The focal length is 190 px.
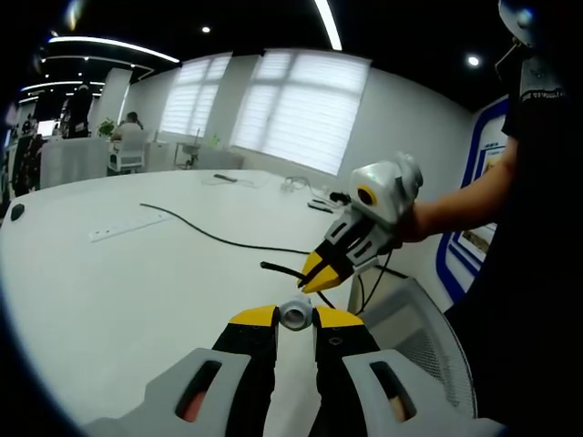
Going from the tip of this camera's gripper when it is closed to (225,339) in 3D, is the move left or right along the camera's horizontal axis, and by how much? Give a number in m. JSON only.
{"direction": "left", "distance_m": 0.034}

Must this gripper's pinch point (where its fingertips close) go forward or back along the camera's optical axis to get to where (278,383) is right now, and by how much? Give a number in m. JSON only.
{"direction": "forward", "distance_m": 0.085}

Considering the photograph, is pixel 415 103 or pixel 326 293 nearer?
pixel 326 293

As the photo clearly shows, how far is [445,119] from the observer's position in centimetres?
164.8

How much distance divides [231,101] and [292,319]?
3.510 metres

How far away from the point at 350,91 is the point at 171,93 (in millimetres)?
4082

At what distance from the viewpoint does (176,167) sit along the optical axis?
293.6 cm

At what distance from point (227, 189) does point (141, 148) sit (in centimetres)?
237.9

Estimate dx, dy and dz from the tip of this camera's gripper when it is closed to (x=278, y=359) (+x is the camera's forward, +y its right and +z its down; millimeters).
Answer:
(129, -29, 159)

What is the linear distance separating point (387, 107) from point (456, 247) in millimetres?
1848

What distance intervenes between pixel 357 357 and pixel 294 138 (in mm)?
2732

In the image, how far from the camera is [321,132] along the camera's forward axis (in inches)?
93.39

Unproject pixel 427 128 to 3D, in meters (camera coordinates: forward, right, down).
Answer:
(1.790, 1.672, -1.151)

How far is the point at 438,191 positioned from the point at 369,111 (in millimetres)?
1340

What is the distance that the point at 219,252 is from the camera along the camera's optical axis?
0.471m

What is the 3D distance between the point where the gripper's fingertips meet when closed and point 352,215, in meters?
0.174

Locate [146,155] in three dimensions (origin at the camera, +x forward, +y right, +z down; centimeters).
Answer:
(242.8, -252.5, -111.3)

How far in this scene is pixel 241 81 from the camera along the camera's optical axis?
8.450 feet

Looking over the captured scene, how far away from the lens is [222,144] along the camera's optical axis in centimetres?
293.7

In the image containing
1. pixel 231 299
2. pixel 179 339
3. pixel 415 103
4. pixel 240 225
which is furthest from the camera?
pixel 415 103

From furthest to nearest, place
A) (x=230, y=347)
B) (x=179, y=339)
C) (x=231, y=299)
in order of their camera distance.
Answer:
(x=231, y=299)
(x=179, y=339)
(x=230, y=347)

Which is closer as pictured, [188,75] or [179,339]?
[179,339]

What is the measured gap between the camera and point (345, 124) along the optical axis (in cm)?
223.2

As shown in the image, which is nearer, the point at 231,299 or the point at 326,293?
the point at 231,299

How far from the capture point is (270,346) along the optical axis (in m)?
0.067

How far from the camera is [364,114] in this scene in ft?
6.797

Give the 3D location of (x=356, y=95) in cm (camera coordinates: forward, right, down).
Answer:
(207.6, 82.7, -166.8)
